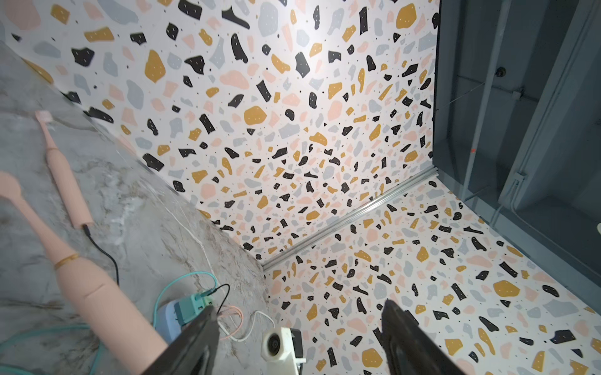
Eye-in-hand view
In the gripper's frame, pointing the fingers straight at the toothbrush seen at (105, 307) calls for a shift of 0.141m left and 0.051m down.
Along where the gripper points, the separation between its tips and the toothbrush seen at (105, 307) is 0.041m.
